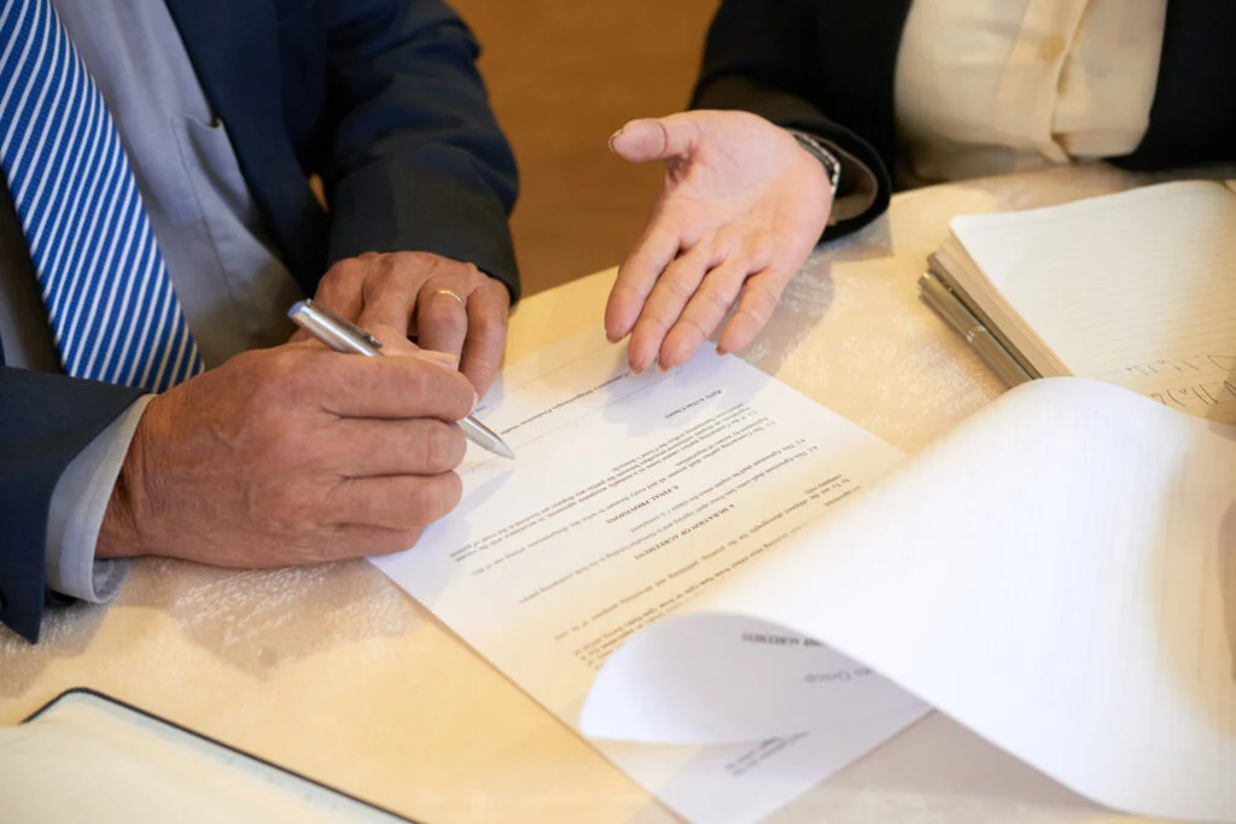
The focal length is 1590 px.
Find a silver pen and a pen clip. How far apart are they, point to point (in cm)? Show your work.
Silver pen: at (372, 348), depth ≈ 74.3 cm
Pen clip: at (344, 323), depth ≈ 74.0 cm
Gap in the image plane ≈ 1.7 cm
Depth gap = 74.3 - 74.0 = 0.3 cm
Straight-line distance = √(gap in the image plane² + depth gap²) = √(1.7² + 0.3²) = 1.7 cm
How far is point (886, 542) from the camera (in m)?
0.620
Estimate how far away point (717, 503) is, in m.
0.724
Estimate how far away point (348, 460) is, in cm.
70.3
